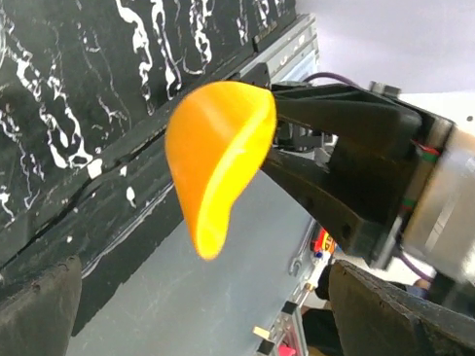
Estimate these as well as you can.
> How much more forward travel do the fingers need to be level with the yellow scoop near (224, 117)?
Approximately 0.062 metres.
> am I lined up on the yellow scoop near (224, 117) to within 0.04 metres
yes
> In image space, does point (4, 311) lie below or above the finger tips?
Below.
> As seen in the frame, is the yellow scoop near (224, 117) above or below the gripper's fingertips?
Above.
